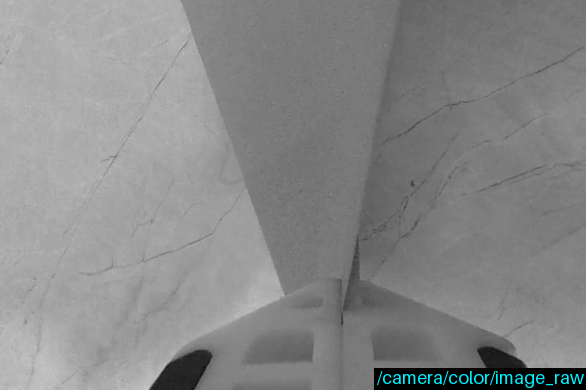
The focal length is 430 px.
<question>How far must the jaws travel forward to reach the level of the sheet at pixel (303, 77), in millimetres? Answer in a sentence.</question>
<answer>In the pointing direction, the distance still to close between the jaws and the sheet at pixel (303, 77) is 47 millimetres.</answer>
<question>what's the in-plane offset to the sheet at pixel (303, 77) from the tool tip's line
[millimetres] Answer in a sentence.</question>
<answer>You point straight at the sheet at pixel (303, 77) after moving 11 millimetres left and 37 millimetres up.</answer>
